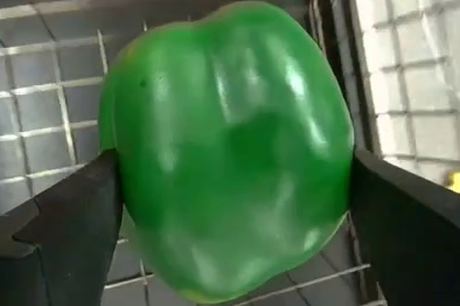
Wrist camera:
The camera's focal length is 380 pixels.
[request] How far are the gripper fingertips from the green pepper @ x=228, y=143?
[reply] about 0.019 m
